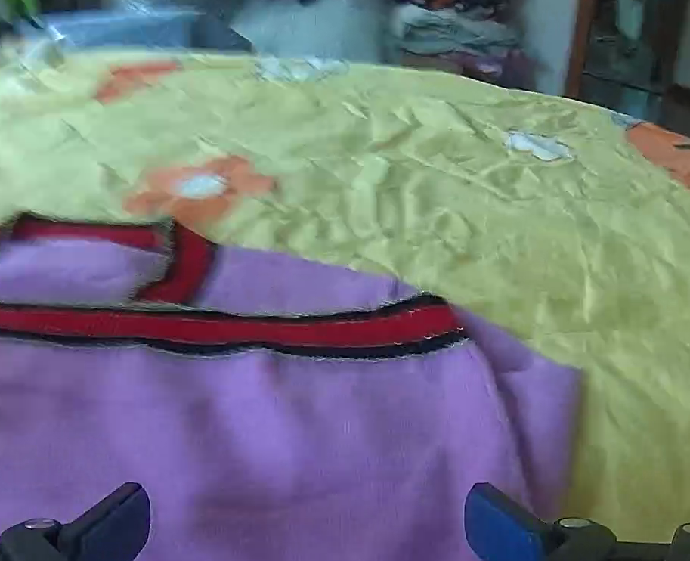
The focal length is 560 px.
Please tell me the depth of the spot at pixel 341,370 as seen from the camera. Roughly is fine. 0.21 meters.
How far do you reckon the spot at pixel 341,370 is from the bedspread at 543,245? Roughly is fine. 0.15 meters.
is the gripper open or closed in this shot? it's open
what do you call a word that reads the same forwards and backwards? a word that reads the same both ways is called a palindrome.
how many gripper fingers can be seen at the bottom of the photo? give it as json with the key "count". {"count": 2}
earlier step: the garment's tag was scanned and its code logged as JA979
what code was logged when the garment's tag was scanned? the code logged from the garment's tag was JA979.
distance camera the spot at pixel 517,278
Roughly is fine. 0.28 meters.
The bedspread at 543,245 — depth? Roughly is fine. 0.30 meters.
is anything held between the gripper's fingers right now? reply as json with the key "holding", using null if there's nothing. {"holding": null}
